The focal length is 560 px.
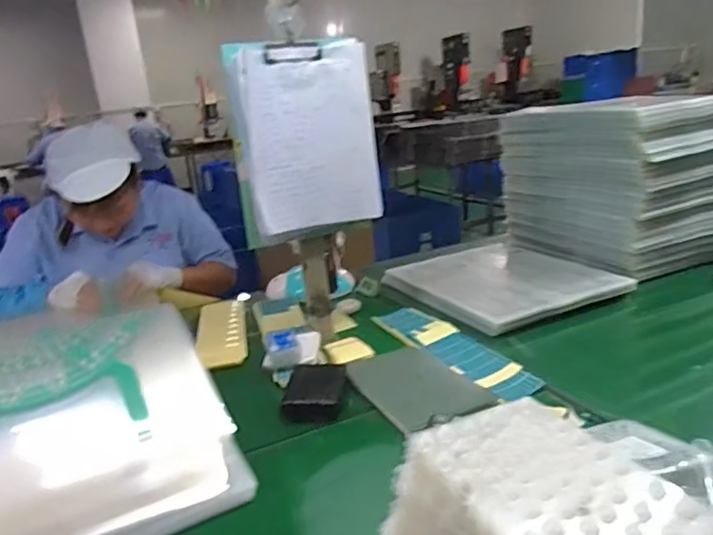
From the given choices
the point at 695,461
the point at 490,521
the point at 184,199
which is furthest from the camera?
the point at 184,199

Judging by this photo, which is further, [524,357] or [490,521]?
[524,357]

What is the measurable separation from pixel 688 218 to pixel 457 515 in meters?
0.95

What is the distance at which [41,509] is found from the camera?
1.784 feet

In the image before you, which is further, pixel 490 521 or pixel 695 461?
pixel 695 461

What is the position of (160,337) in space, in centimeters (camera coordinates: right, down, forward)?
(-27.0, 9.7, 75.4)

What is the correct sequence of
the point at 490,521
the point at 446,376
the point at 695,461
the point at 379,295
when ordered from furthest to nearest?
the point at 379,295 > the point at 446,376 > the point at 695,461 > the point at 490,521

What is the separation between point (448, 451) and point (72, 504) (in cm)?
39.6

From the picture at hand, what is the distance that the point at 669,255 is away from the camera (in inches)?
43.27

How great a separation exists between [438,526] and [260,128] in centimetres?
61.2

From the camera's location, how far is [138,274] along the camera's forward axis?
3.881ft

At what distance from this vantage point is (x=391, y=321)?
3.424 feet

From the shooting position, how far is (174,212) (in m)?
1.36

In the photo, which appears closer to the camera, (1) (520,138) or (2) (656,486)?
(2) (656,486)

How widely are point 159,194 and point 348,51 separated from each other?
0.68 metres

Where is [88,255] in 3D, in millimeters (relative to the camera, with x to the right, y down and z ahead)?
(-643, -30, 1311)

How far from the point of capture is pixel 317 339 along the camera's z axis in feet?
3.10

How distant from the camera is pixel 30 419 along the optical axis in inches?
26.25

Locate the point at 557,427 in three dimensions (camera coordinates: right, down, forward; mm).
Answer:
(157, 125, 443)

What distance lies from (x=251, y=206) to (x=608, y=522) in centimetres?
66.0

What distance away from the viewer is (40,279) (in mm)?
1280

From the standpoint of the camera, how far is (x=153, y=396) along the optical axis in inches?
27.46

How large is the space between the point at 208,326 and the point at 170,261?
22.1 centimetres
